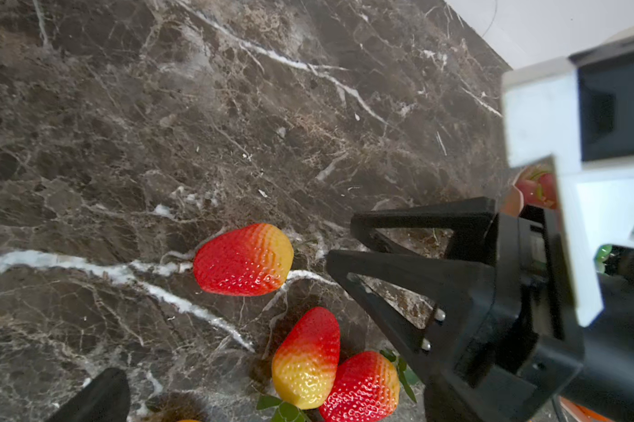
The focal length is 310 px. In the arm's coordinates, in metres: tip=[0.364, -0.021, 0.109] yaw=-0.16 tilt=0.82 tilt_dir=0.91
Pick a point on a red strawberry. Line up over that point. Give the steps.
Red strawberry: pixel (241, 264)
Spot straight below the gripper: (194, 341)
Error right in the image ≈ 0.018 m
Error up in the image ≈ 0.040 m
Image right, in the arm's axes = (cos(yaw), sin(yaw)) = (cos(-0.16), sin(-0.16)) = (0.987, -0.159)
Image up, in the arm's axes = (-sin(yaw), cos(yaw)) = (0.159, 0.987)
Move = error right × image right + error up × image up = 0.018 × (0.987, -0.159) + 0.040 × (0.159, 0.987) = (0.024, 0.037) m
New position = tip + move = (0.364, -0.021) + (0.024, 0.037) = (0.388, 0.016) m
Length of the move = √(0.024² + 0.037²) = 0.044 m
Lined up to begin with (within 0.02 m)? 0.044 ≥ 0.02, so no
